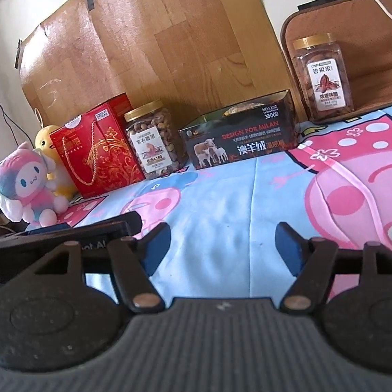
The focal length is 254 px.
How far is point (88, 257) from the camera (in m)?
0.081
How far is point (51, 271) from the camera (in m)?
0.066
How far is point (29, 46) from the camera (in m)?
0.552
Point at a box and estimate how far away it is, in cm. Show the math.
Position in the image: (240, 141)
Opposite edges: (185, 147), (295, 117)
Size in the image = sqrt((295 - 185)^2 + (147 - 117)^2) = 114 px
True size: about 20.3 cm
Depth = focal length * true size / size in the image = 254 * 20.3 / 114 = 45.2 cm
